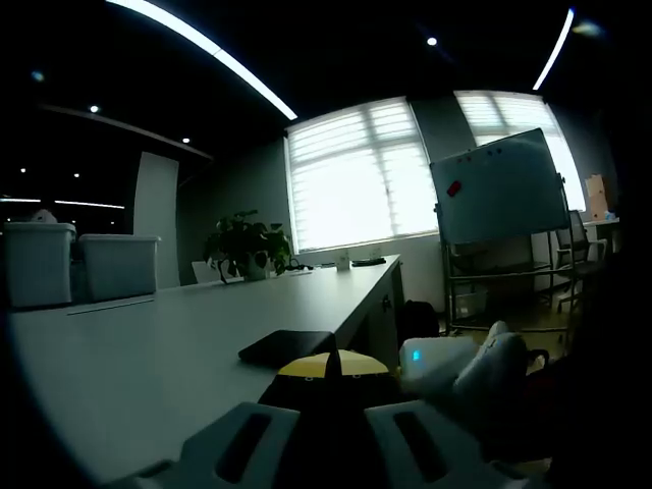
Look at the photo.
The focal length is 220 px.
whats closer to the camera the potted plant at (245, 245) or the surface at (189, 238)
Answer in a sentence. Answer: Comparing how far the potted plant at (245, 245) and the surface at (189, 238) are from the camera, the nearer is the potted plant at (245, 245).
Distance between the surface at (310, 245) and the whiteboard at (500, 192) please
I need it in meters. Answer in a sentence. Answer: The distance of the surface at (310, 245) from the whiteboard at (500, 192) is about 2.06 metres.
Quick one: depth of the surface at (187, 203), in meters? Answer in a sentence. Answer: The distance between the lens and the surface at (187, 203) is 3.42 metres.
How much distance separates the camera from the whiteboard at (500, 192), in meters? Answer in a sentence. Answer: The whiteboard at (500, 192) sits 0.97 metres from the camera.
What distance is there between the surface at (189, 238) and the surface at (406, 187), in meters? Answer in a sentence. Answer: The surface at (189, 238) and the surface at (406, 187) sit about 3.65 metres from each other.
